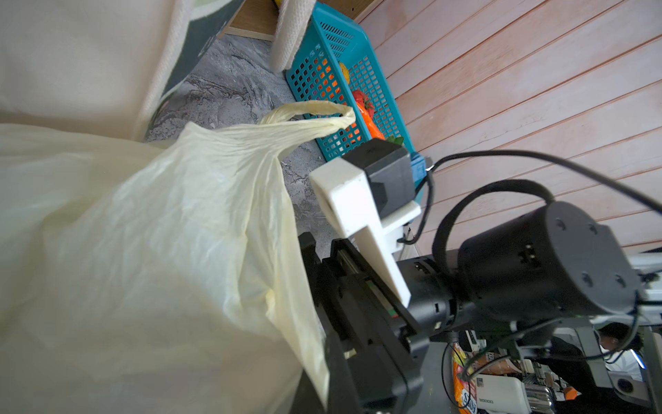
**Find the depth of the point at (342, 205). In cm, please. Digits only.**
10.8

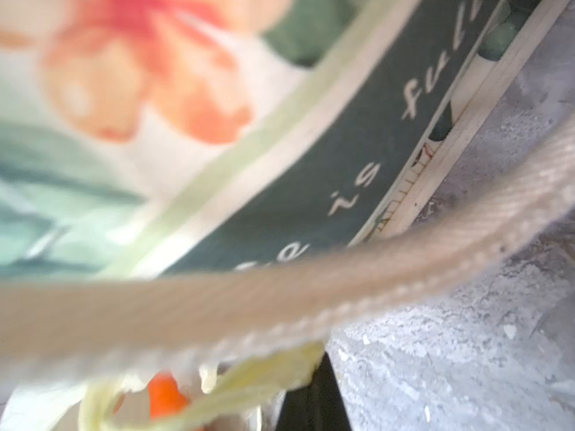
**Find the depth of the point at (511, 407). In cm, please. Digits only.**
13.0

